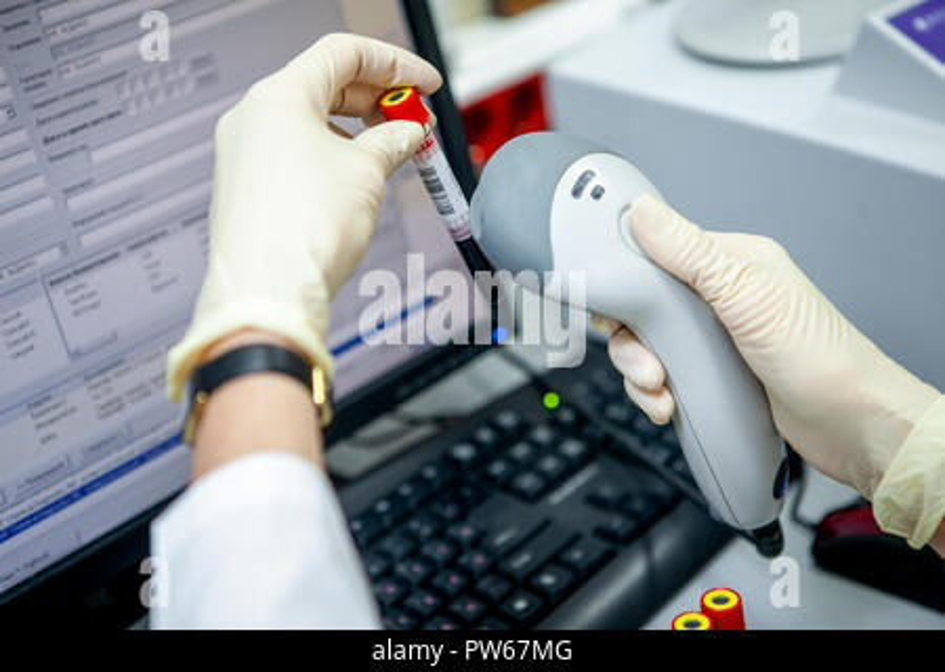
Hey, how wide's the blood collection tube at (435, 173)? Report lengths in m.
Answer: Approximately 0.013 m
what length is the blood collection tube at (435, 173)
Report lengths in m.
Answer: Approximately 0.089 m
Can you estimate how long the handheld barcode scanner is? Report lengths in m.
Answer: Approximately 0.203 m
